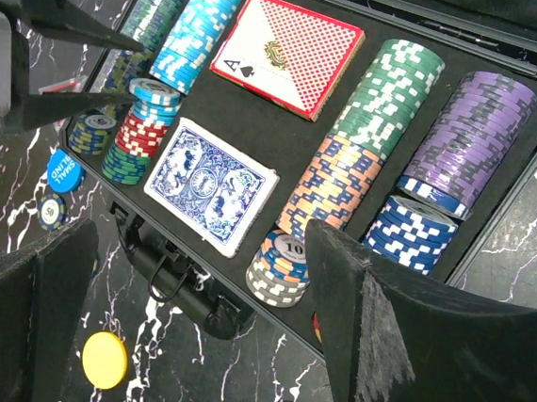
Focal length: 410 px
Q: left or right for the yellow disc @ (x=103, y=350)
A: left
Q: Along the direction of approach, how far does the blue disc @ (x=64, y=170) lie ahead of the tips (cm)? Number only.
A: 20.7
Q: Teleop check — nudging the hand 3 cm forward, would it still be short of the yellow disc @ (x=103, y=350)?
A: yes
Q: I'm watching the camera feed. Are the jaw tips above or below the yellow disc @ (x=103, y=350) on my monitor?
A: above
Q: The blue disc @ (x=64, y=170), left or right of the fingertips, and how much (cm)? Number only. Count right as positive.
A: -15.5
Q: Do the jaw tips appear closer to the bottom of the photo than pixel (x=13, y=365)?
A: no
